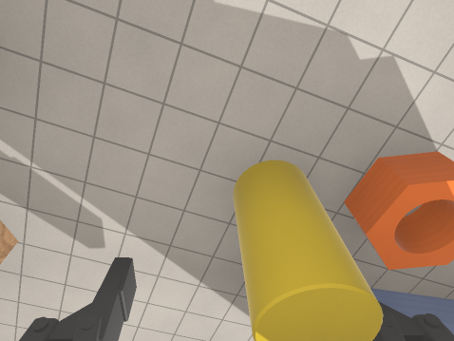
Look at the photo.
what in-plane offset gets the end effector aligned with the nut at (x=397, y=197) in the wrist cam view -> right by 5.4 cm, up by 4.5 cm
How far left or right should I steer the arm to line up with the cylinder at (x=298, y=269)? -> right by 1.1 cm
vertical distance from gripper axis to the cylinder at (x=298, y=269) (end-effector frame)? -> up by 4.7 cm
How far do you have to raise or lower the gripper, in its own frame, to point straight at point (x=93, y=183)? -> up by 4.0 cm
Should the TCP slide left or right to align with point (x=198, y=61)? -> left
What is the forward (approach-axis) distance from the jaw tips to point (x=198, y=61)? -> roughly 0.5 cm
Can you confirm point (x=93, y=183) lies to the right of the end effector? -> no
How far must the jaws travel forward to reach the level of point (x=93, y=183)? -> roughly 0.7 cm
